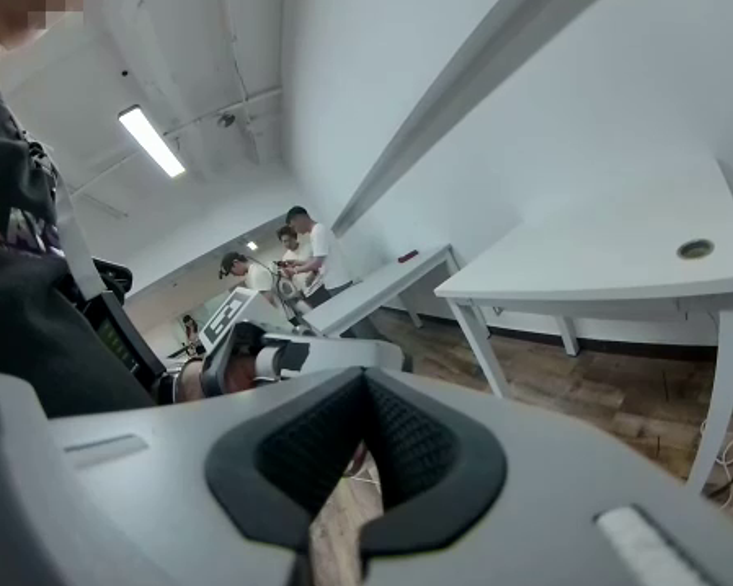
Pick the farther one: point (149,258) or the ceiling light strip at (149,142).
Point (149,258), by depth.

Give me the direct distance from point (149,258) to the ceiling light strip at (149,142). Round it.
Estimated: 216 centimetres.

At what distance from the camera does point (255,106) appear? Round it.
About 220 centimetres from the camera.

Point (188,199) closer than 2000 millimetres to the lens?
no

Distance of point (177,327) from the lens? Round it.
424 centimetres from the camera.

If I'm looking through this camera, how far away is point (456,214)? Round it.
About 135 centimetres.

